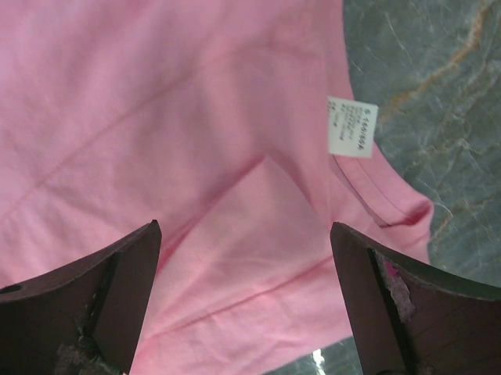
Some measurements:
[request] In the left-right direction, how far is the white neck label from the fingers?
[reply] 6.0 centimeters to the right
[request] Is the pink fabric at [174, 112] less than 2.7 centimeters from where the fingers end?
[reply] No
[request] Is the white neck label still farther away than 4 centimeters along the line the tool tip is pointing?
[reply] Yes
